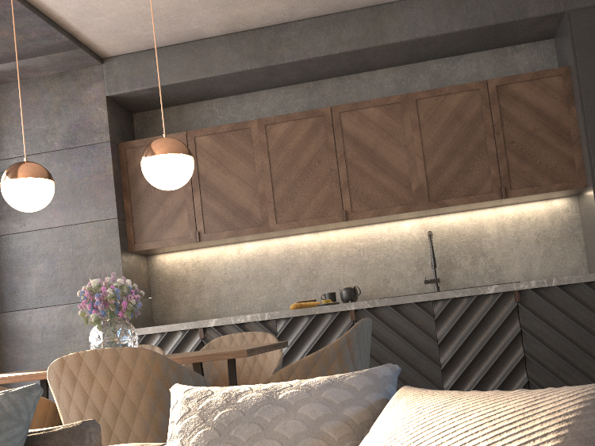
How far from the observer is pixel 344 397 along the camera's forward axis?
137 cm

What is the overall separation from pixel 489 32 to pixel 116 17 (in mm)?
2610

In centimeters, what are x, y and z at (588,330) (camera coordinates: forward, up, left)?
(451, -70, -189)

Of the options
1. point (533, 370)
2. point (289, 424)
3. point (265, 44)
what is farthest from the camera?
point (265, 44)

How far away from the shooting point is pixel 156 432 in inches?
90.0

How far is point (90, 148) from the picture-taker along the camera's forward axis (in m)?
5.44

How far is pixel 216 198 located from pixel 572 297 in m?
2.63

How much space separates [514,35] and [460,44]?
39 cm

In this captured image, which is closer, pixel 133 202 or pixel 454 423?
pixel 454 423

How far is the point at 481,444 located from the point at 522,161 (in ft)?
13.9

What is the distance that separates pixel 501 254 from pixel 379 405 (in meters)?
4.10

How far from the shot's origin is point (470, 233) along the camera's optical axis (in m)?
5.30

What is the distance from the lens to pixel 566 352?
454 centimetres

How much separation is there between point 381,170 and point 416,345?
1.30 m

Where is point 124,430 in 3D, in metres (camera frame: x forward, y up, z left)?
(2.27, -0.68, 0.57)

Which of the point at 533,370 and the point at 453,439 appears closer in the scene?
the point at 453,439

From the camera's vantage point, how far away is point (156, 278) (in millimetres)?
5726

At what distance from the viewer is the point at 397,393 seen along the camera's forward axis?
133 cm

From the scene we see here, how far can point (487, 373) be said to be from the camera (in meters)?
4.59

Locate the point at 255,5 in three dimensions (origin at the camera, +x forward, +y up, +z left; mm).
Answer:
(4948, 1491, 292)

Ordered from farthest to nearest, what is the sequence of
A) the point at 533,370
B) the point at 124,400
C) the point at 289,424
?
the point at 533,370
the point at 124,400
the point at 289,424

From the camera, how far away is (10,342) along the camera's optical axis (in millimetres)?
5375

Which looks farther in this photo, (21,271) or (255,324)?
(21,271)
